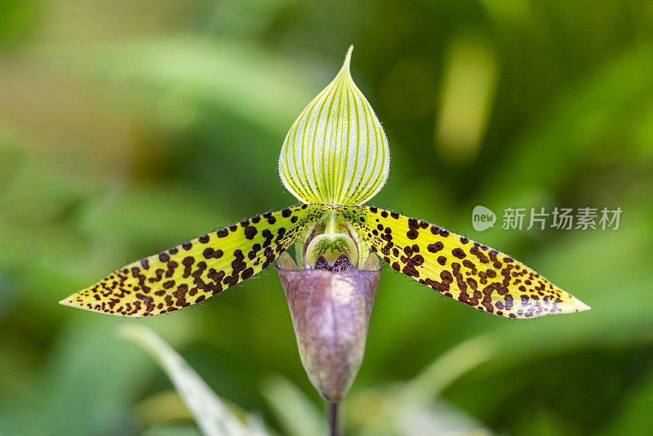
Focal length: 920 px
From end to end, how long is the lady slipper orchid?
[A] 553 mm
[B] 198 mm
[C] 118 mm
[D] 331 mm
C
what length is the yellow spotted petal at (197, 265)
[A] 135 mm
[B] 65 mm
B
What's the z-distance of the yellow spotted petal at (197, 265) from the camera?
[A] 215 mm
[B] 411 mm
A
